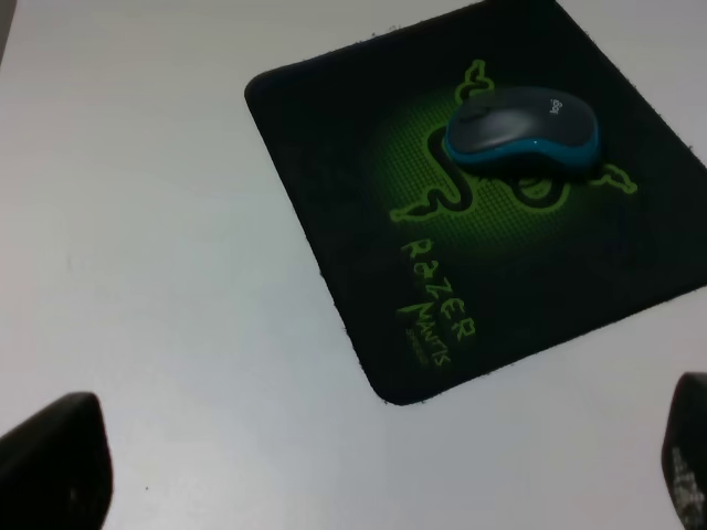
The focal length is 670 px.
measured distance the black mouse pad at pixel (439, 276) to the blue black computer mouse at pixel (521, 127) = 10.7 centimeters
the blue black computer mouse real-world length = 9.5 centimeters
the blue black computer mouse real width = 5.2 centimeters
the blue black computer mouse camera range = 41.6 centimeters
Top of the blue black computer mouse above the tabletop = 3.8 centimeters
